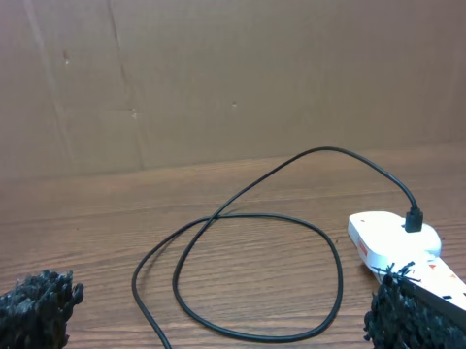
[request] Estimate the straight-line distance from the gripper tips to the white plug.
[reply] About 25.4 centimeters
